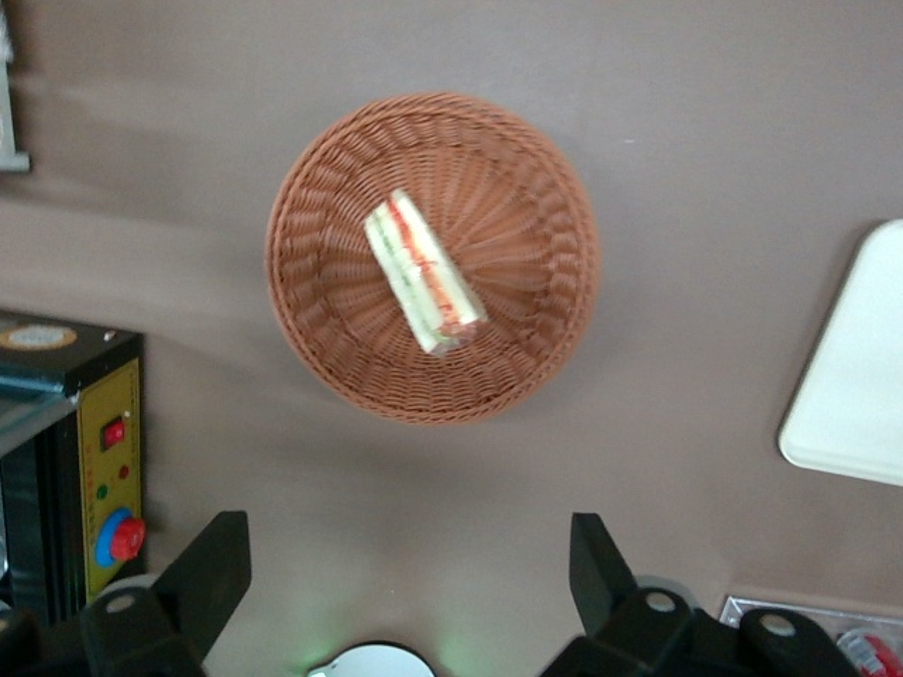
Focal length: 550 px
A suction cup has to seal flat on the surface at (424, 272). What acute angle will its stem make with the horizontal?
50°.
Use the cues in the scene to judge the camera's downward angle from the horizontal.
72°.
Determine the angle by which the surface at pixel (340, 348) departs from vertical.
35°.
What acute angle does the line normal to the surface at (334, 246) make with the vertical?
3°.
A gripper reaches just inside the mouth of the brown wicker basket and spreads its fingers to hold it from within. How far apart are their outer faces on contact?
27 cm.
